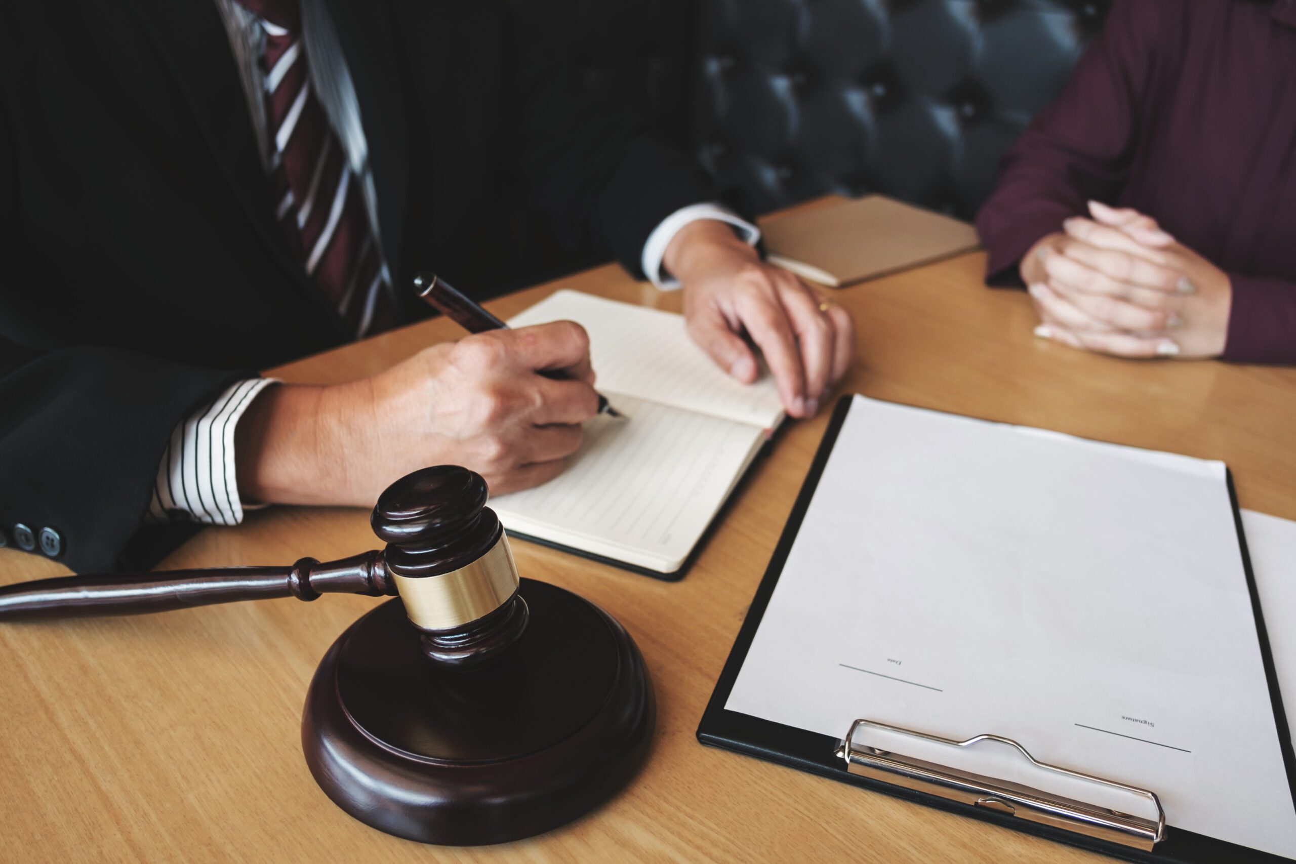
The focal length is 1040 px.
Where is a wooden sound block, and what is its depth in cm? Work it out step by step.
Position in the image: (478, 724)
Opposite edges: (302, 747), (655, 703)
Apparent span = √((655 - 302)² + (747 - 703)²) = 356 px
Real span ≈ 12.1 cm
Distance = focal length × real span / apparent span = 1040 × 12.1 / 356 = 35.3 cm
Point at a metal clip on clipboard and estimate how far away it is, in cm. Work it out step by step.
Position in the image: (1003, 790)
Opposite edges: (840, 746), (1164, 832)
Apparent span = √((1164 - 840)² + (832 - 746)²) = 335 px
Real span ≈ 11.3 cm
Distance = focal length × real span / apparent span = 1040 × 11.3 / 335 = 35.1 cm
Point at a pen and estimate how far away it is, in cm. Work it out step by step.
Position in the image: (476, 320)
Opposite edges: (413, 279), (623, 418)
Apparent span = √((623 - 413)² + (418 - 279)²) = 252 px
Real span ≈ 12.0 cm
Distance = focal length × real span / apparent span = 1040 × 12.0 / 252 = 49.5 cm
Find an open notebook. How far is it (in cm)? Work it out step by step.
Position in the image: (651, 448)
Opposite edges: (612, 562), (679, 316)
Apparent span = √((679 - 612)² + (562 - 316)²) = 255 px
Real span ≈ 12.8 cm
Distance = focal length × real span / apparent span = 1040 × 12.8 / 255 = 52.2 cm
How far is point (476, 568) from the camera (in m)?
0.352
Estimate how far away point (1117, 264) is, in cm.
63.9
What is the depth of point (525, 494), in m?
0.486
